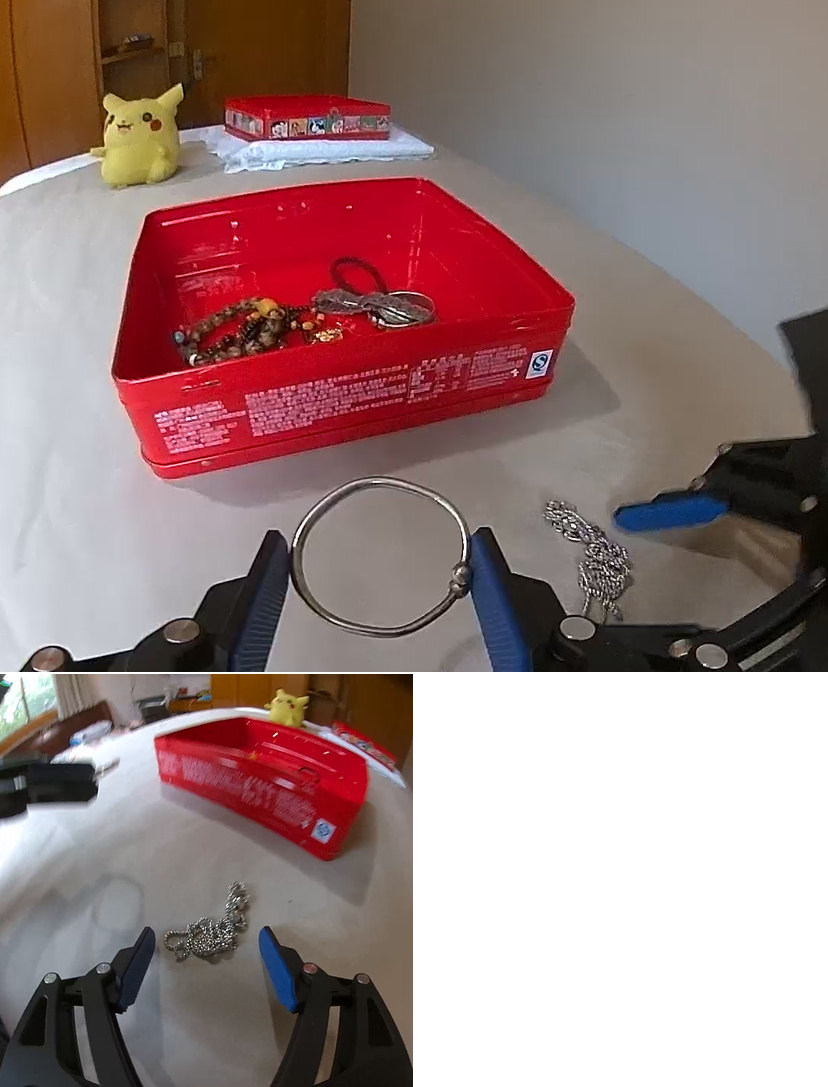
Query: The red tin at (340, 411) and the yellow plush toy at (141, 140): which is further from the camera?
Result: The yellow plush toy.
Query: The spot at pixel (50, 123) and the spot at pixel (233, 626): which is further from the camera?
Result: The spot at pixel (50, 123).
Query: The spot at pixel (92, 200) and the spot at pixel (63, 436): which is further from the camera?
Result: The spot at pixel (92, 200).
Query: The spot at pixel (677, 214) and the spot at pixel (94, 277): which is further from the camera?
Result: The spot at pixel (677, 214).
Query: Let me know the depth of the spot at pixel (620, 413).
Result: Approx. 28.9 centimetres.
Query: Calculate the distance from the yellow plush toy at (141, 140) to the spot at pixel (233, 626).
Result: Approx. 69.9 centimetres.
